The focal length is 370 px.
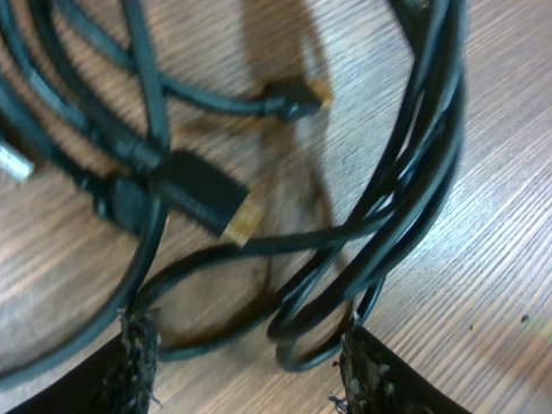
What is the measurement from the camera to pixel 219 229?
0.09m

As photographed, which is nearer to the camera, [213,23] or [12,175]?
[12,175]

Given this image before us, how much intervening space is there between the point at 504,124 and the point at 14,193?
0.774 feet

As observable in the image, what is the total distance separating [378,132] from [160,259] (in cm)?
10.9

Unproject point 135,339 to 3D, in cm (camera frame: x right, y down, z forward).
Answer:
(-3.0, 2.8, 7.7)

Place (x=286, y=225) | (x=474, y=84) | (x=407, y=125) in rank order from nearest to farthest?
1. (x=407, y=125)
2. (x=286, y=225)
3. (x=474, y=84)

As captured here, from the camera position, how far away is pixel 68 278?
116 mm

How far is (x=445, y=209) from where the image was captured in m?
0.20

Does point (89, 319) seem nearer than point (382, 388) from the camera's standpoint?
No

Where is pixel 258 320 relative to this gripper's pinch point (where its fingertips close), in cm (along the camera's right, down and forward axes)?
(-0.1, 1.2, 5.5)

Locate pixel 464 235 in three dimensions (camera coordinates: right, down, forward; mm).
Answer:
(103, 15, 210)

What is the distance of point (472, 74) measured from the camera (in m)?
0.20

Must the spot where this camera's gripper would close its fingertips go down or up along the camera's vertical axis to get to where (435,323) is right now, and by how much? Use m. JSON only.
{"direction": "down", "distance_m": 0.030}

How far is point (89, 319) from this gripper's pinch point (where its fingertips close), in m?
0.06

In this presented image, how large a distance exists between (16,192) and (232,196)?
6.9 cm

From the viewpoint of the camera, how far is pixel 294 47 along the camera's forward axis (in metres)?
0.14

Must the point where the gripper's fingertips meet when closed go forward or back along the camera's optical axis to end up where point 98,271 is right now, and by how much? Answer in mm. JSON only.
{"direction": "forward", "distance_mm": 25}

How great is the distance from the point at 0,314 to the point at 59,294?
1.7cm

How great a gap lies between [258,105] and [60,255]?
8.3 centimetres

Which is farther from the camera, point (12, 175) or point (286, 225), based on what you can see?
point (286, 225)

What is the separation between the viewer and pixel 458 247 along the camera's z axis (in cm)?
20.9

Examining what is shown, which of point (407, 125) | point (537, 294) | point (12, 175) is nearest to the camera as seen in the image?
point (12, 175)

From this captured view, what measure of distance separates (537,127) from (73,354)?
10.53 inches

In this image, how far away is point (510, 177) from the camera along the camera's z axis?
22.4 cm

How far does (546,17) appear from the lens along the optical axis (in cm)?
22.1

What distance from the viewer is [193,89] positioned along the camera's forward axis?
0.12 meters

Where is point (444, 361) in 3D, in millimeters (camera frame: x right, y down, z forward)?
(95, 88, 215)
